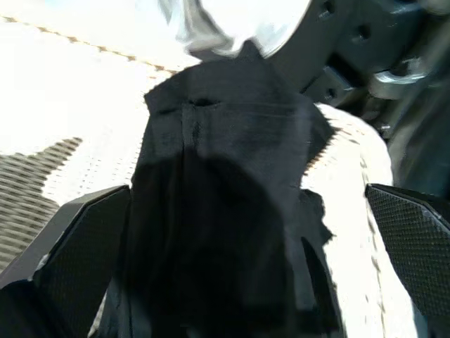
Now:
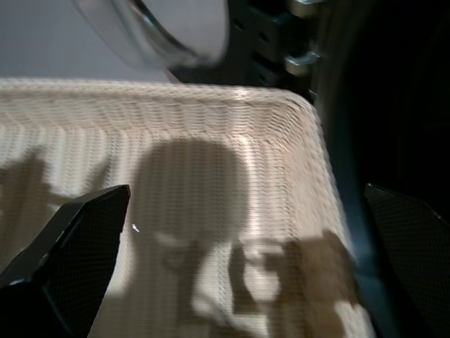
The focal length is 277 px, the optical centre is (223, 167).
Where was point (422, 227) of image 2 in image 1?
on the gripper
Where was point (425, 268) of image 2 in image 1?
on the gripper
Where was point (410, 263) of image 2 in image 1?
on the gripper
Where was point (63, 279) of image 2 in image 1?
on the gripper
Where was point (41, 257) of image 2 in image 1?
on the gripper
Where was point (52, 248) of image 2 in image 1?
on the gripper
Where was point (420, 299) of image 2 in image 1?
on the gripper
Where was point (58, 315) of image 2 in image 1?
on the gripper
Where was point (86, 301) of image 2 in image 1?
on the gripper
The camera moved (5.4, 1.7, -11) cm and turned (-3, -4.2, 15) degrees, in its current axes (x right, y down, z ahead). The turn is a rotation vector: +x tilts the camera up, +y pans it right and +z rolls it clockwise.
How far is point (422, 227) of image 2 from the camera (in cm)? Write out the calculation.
Match in image 1: it moves with the camera, so can't triangulate
Estimated depth ≈ 8.6 cm
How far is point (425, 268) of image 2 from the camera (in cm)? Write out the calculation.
Match in image 1: it moves with the camera, so can't triangulate
Estimated depth ≈ 8.7 cm
